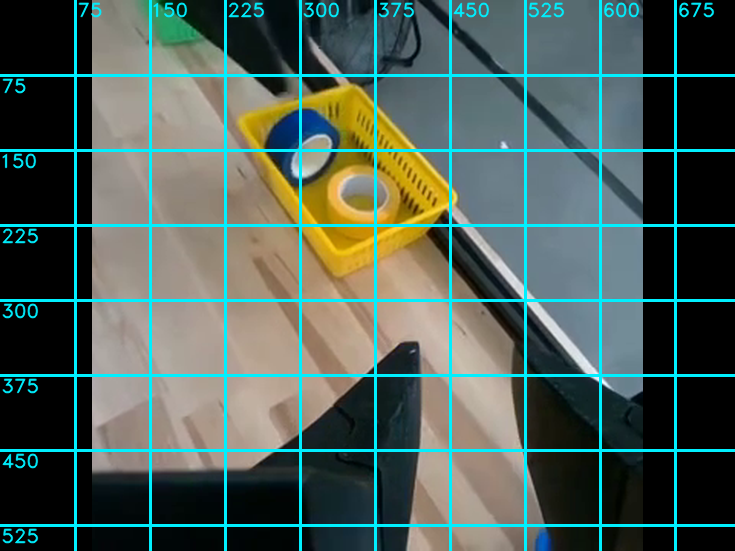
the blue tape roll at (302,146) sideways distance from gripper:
10.8cm to the left
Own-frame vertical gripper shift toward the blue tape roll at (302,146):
Up
